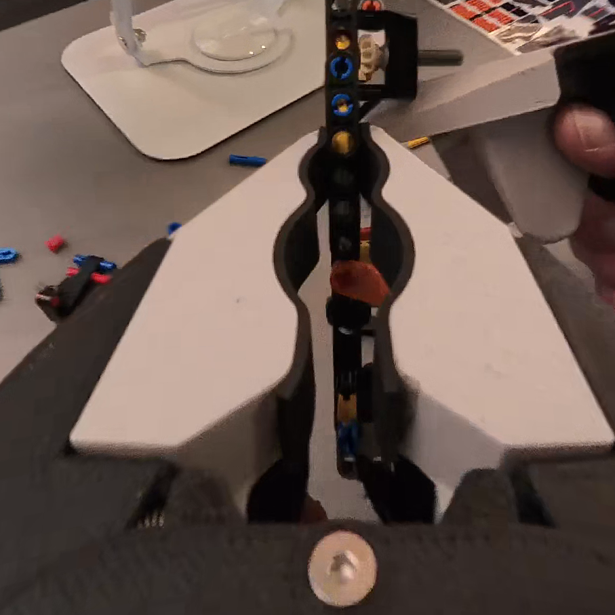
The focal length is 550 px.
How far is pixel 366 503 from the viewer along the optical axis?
9.76 inches

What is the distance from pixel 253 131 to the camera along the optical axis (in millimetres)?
354

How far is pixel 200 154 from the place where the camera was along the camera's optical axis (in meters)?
0.346

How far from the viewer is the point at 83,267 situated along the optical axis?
29.9cm

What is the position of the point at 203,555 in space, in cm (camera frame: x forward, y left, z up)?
(5.7, 0.9, -2.1)

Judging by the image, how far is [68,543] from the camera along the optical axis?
2.47 inches

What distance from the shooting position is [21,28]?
0.420 metres

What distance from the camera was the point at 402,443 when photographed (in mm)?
78

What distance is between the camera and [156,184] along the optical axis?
13.20 inches

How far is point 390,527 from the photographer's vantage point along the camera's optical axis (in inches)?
2.26
